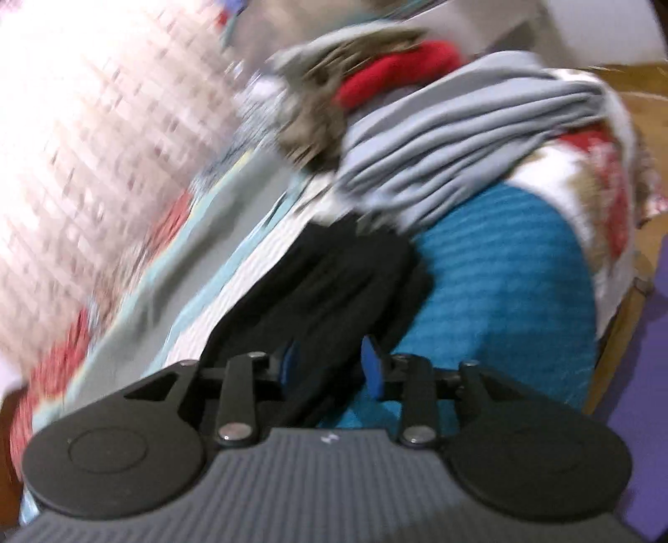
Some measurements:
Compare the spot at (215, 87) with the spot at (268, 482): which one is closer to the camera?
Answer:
It looks like the spot at (268, 482) is nearer.
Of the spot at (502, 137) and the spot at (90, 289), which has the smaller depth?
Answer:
The spot at (502, 137).
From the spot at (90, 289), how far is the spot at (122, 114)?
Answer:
Looks like 78.1 cm.
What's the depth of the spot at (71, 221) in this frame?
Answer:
The depth is 106.2 cm.
